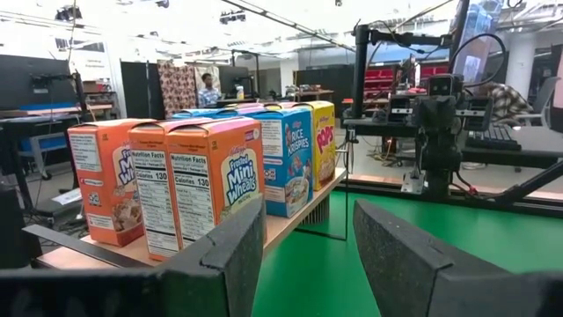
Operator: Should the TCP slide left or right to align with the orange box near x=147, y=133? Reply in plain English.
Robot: From the hand's current position, the orange box near x=147, y=133 is to the left.
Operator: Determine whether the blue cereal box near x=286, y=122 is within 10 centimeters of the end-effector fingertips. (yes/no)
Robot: no
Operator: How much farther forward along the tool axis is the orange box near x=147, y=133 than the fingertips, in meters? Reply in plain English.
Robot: Looking down the gripper's axis, the fingertips are behind the orange box near x=147, y=133 by 0.121 meters.
